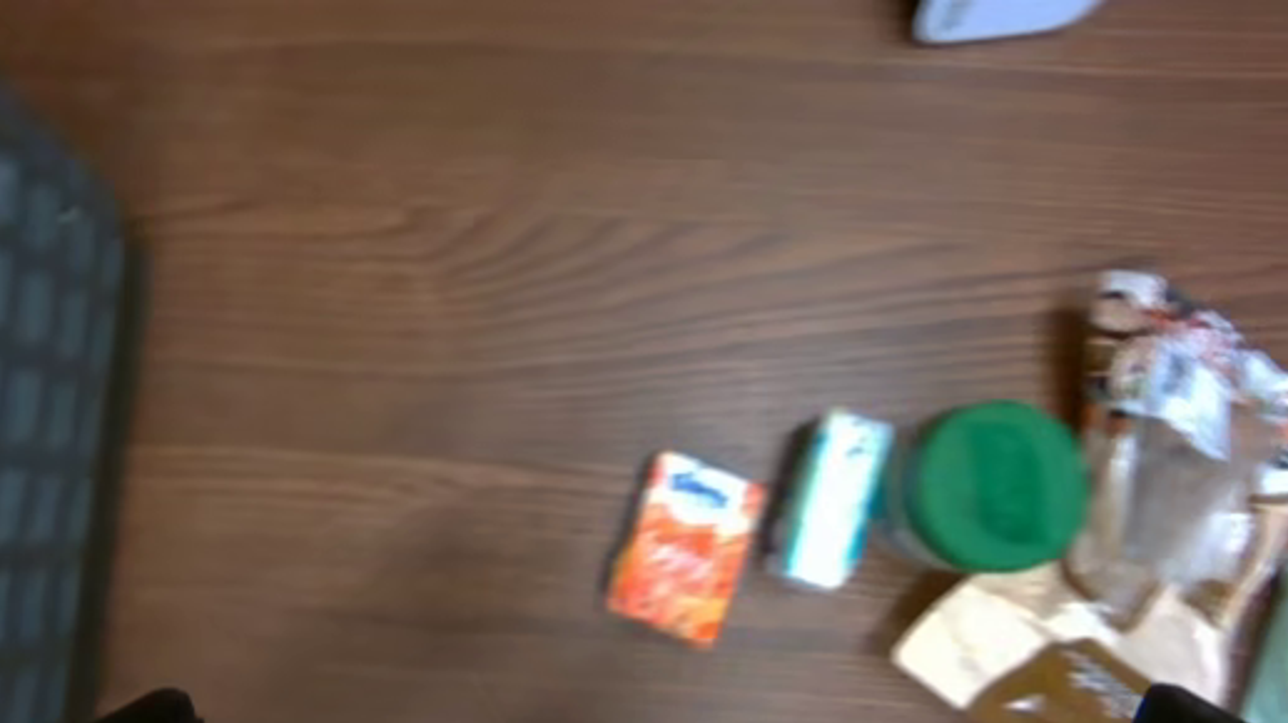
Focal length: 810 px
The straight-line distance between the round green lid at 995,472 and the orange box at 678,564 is 5 in.
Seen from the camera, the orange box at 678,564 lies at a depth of 14 in.
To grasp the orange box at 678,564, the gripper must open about 2 in.
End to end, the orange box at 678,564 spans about 3 in.
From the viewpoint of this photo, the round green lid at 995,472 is 12 in away.
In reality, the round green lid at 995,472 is 3 in wide.
